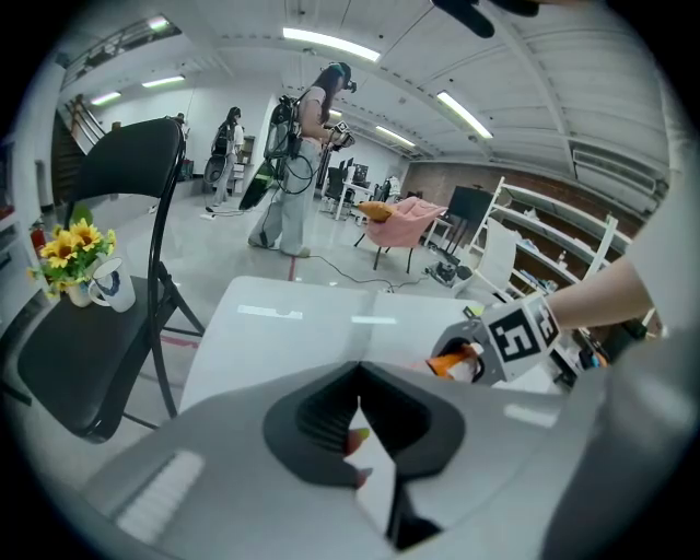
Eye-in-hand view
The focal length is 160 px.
depth of point (x=370, y=146) - 441 centimetres
point (x=284, y=241) observed depth - 133 centimetres
less depth (point (x=265, y=138) vs point (x=306, y=292)) - point (x=306, y=292)
dist point (x=431, y=257) to point (x=306, y=292) - 324 centimetres
point-to-point distance point (x=272, y=368)–point (x=370, y=146) - 605 centimetres
point (x=272, y=368) vs point (x=394, y=283) closest - point (x=272, y=368)
